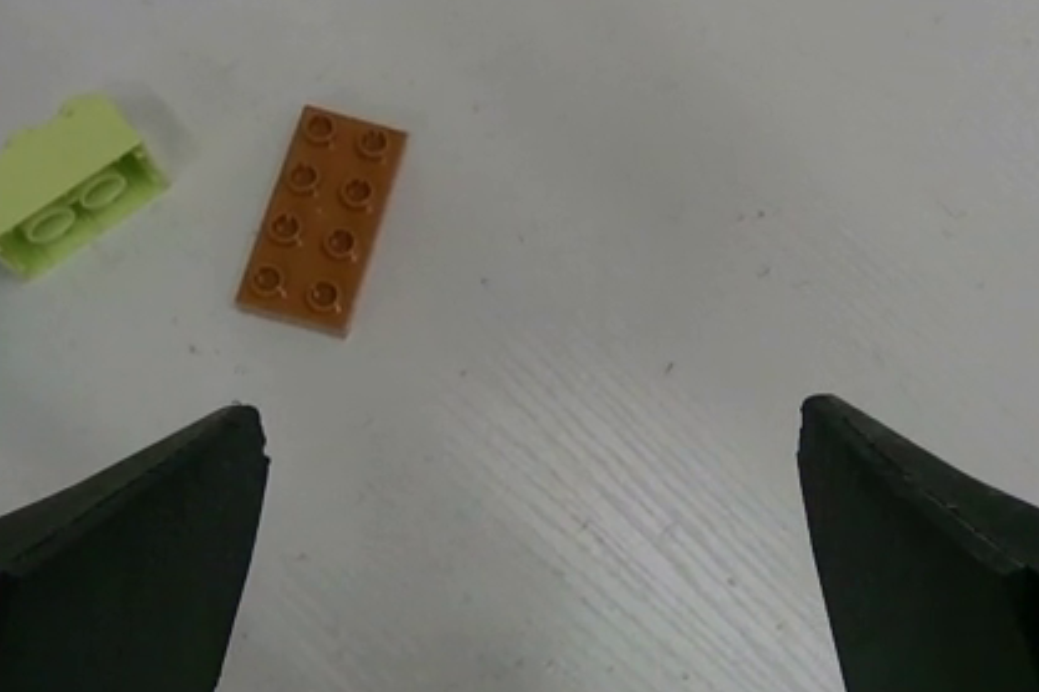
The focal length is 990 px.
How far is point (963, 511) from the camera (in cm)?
9.7
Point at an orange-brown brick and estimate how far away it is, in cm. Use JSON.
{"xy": [337, 177], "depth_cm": 28.5}
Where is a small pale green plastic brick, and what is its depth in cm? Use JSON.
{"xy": [71, 175], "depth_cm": 25.2}
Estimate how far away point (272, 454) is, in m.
0.270
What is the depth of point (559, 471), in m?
0.280
